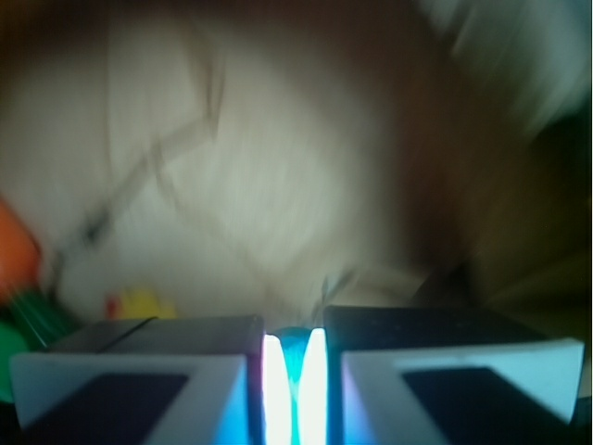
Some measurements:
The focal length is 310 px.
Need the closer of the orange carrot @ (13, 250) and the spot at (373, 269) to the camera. orange carrot @ (13, 250)
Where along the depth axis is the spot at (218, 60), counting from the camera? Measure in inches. 5.6
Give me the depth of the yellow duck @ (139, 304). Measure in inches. 4.9
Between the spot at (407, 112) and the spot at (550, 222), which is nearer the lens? spot at (550, 222)
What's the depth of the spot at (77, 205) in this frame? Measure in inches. 5.1
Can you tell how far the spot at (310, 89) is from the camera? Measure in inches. 5.8
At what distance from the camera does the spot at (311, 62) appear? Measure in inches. 5.6
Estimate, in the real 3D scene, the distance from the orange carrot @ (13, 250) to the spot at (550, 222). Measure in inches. 7.2
